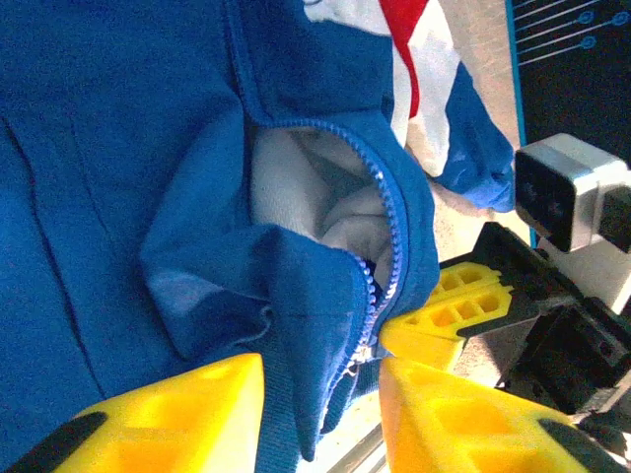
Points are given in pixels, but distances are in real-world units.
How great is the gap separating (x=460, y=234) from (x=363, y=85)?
0.825 ft

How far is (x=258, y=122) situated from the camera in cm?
19.6

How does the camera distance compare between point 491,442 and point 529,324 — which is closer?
point 491,442

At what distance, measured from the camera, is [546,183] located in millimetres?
168

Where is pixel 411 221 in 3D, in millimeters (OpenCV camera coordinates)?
(42, -6, 167)

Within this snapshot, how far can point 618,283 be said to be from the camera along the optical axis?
6.67 inches

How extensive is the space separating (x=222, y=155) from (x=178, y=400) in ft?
0.39

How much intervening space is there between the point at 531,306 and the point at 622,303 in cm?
4.3

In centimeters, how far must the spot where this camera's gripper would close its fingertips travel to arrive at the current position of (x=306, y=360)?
4.1

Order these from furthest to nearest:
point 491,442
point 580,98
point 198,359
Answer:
1. point 580,98
2. point 198,359
3. point 491,442

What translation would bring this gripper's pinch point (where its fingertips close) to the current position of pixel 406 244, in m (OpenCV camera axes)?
(0.039, -0.030, 0.075)

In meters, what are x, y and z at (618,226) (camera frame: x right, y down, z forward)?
(0.123, -0.004, 0.154)

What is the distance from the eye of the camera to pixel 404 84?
0.847 ft

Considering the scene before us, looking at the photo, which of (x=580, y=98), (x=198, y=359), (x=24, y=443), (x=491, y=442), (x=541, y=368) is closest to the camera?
(x=491, y=442)

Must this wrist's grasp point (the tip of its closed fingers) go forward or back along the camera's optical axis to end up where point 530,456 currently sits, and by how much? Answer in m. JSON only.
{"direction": "back", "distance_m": 0.036}

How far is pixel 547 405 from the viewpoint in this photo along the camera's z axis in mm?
187

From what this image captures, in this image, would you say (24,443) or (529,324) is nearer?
(24,443)

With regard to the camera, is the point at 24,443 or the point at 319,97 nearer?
the point at 24,443

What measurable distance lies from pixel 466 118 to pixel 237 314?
13.27 inches

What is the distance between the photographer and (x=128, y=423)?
0.06m

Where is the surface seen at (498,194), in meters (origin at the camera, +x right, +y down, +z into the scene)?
(0.201, -0.046, 0.420)

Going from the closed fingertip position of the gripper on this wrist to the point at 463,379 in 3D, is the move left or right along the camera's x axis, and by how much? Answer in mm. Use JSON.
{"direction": "right", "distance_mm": 29}

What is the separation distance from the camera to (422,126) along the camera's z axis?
30.6cm

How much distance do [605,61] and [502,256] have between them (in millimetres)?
555

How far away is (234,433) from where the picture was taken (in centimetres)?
7.4

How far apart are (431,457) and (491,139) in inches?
17.80

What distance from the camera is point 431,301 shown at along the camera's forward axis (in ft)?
0.62
